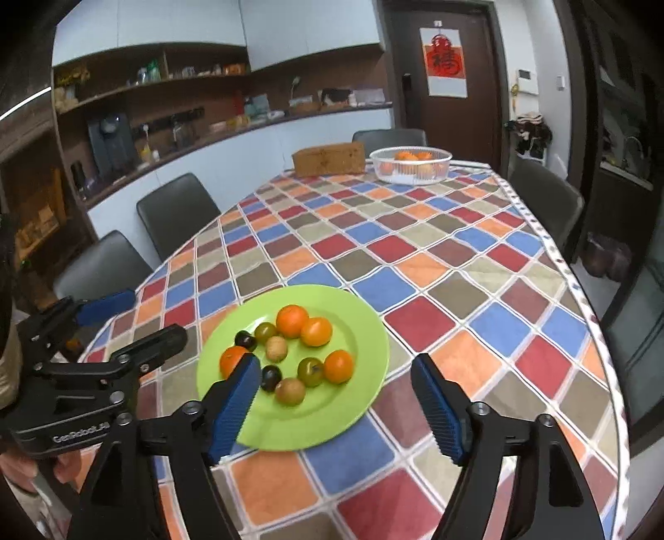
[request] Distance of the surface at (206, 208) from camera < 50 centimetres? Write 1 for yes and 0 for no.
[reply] 0
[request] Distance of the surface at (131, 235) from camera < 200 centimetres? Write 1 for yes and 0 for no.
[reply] 1
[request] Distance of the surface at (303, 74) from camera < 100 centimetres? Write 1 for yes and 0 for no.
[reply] 0
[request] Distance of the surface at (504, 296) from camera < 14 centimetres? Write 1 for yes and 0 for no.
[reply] 0
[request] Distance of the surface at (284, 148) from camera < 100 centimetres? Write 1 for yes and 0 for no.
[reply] 0
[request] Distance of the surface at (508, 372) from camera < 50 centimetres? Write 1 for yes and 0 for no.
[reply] 1
